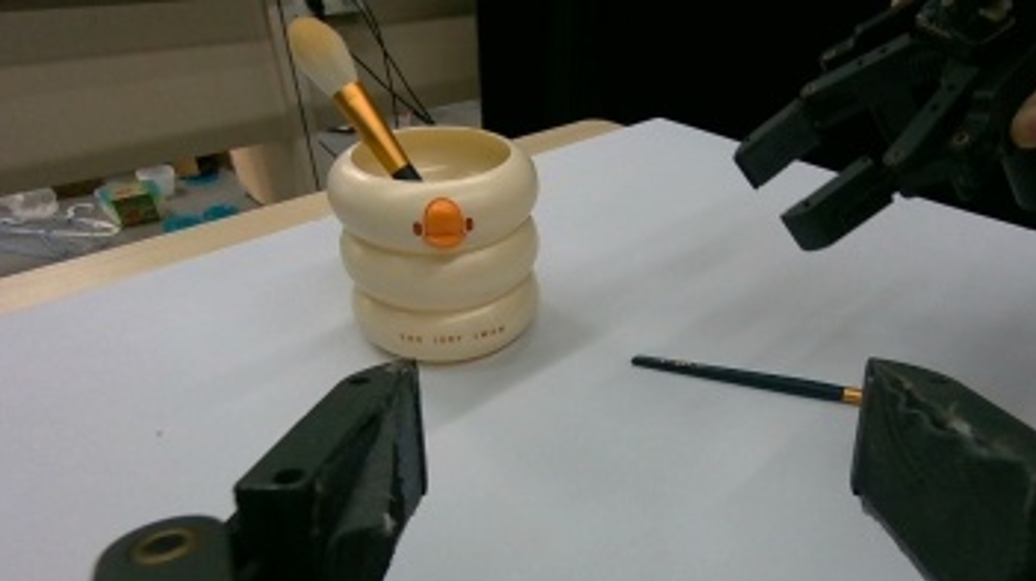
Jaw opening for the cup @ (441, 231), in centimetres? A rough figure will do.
10 cm

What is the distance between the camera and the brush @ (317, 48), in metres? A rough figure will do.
0.30 m

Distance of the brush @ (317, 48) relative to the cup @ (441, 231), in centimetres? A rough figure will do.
11 cm

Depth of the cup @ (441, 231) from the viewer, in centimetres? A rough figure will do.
28 cm

